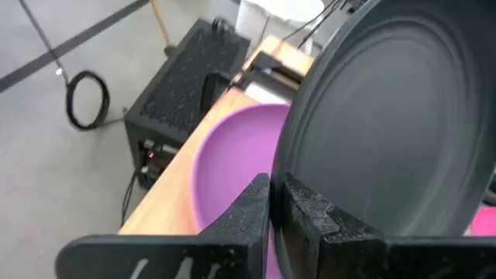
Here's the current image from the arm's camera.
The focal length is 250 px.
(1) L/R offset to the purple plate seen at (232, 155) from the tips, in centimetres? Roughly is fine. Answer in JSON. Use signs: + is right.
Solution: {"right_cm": -3}
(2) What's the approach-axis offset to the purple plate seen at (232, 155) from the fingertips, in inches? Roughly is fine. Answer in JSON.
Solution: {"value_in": 5}
